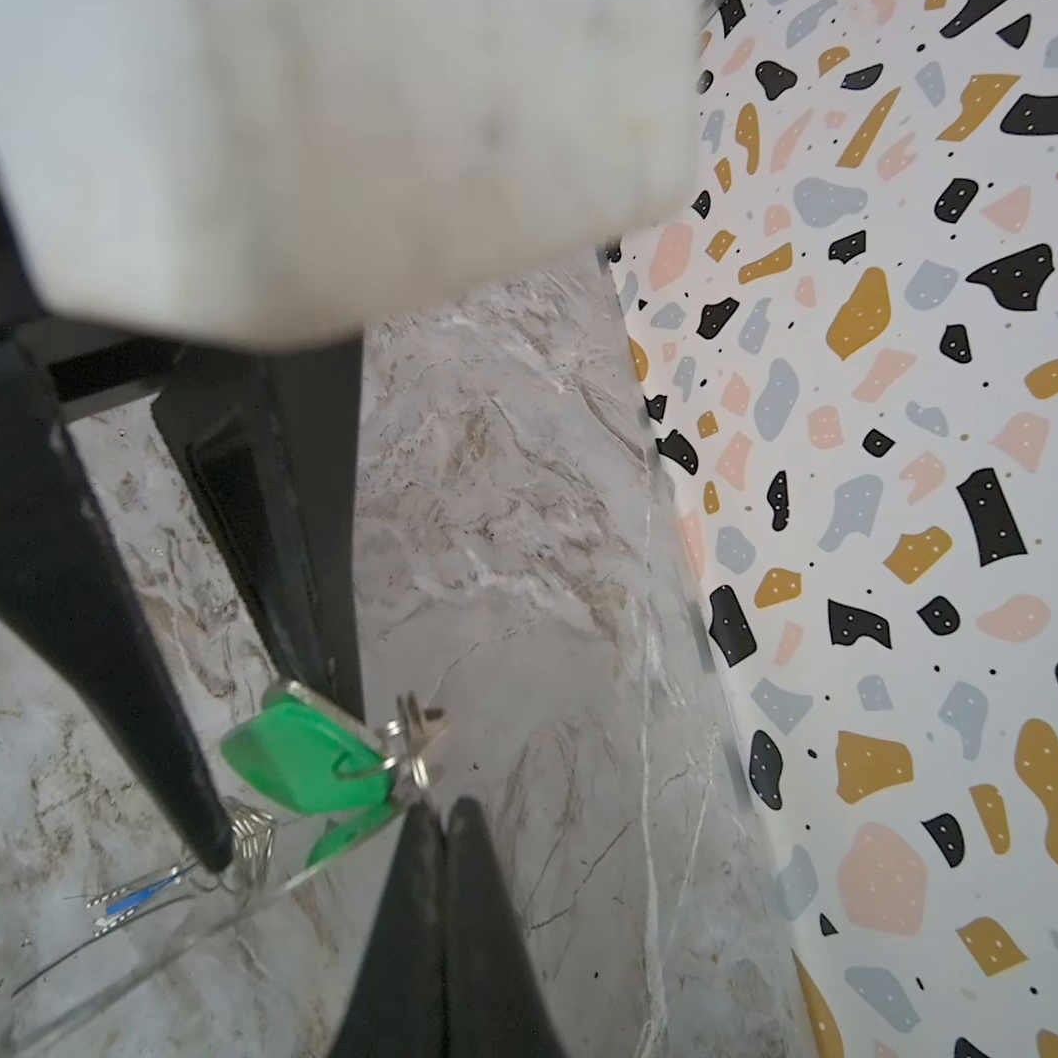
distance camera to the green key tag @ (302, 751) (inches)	4.3
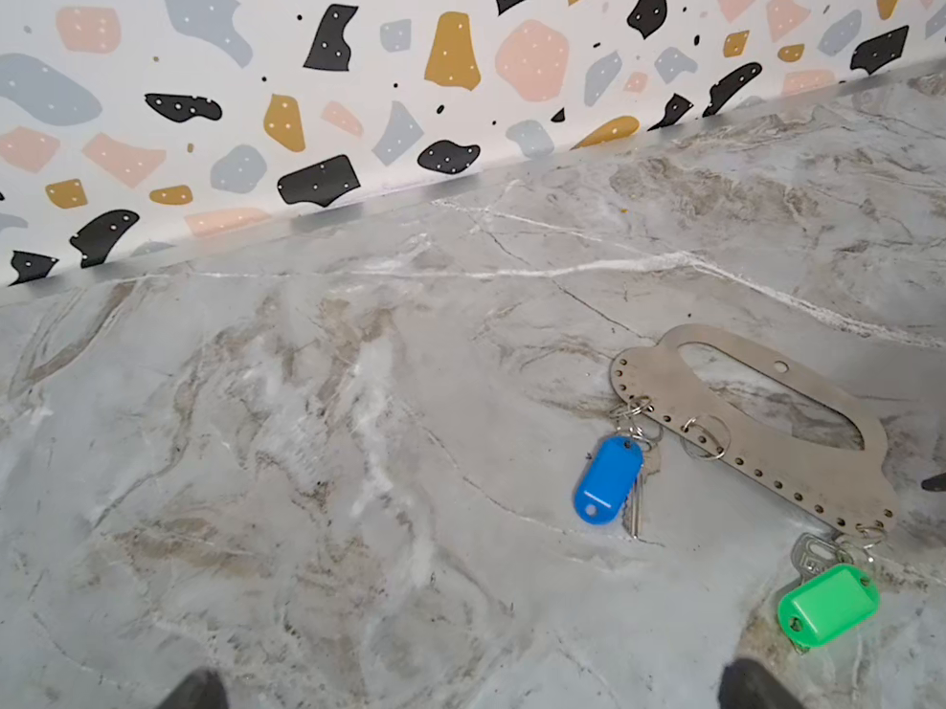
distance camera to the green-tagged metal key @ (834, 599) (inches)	11.0
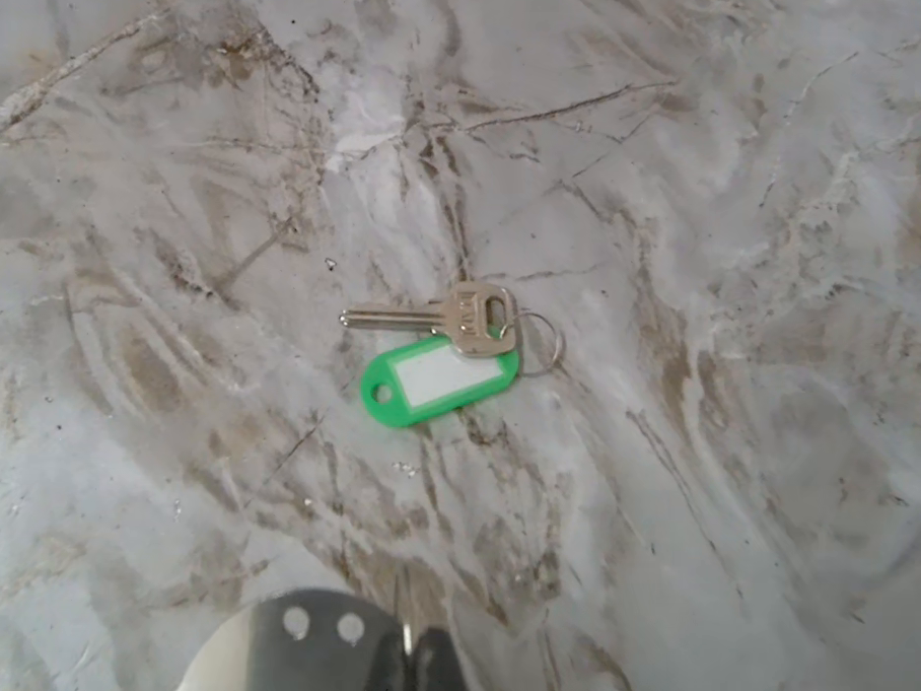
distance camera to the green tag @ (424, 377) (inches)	7.9
